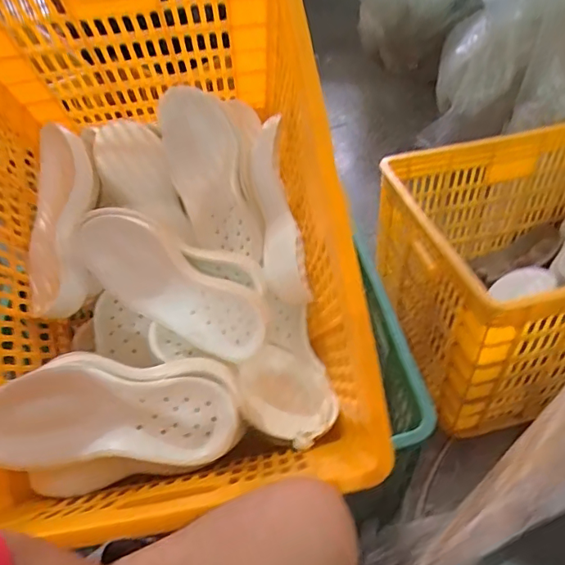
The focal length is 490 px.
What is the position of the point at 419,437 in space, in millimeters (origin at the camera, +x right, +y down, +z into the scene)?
(181, 205, 646)

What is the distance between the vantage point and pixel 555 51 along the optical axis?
1465 millimetres

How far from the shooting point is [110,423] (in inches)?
23.12

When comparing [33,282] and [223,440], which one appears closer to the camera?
[223,440]

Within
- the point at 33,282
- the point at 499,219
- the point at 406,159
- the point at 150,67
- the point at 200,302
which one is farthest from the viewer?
the point at 499,219

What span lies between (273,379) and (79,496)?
0.293 metres

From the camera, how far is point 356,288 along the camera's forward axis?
535mm

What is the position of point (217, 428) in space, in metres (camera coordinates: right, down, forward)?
(-0.081, 0.181, 0.608)

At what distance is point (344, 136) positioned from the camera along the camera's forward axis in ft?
6.821

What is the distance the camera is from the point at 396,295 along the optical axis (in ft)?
3.901

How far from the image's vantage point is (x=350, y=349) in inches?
22.18

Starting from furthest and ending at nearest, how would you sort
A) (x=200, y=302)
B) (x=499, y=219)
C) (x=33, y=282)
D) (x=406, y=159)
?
1. (x=499, y=219)
2. (x=406, y=159)
3. (x=33, y=282)
4. (x=200, y=302)

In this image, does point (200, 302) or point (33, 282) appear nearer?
point (200, 302)

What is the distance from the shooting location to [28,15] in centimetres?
61.4

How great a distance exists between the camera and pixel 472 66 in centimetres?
161.7

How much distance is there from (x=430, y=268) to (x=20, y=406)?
71.3 cm

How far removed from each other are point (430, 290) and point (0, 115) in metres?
0.814

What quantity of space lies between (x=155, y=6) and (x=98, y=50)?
13.1 cm

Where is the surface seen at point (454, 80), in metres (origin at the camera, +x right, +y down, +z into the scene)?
(0.589, -0.693, 1.681)

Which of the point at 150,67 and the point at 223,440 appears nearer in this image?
the point at 223,440

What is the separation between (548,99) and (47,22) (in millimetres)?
1312

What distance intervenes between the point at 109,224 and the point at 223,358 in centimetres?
25.2

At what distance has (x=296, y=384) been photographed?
0.720m
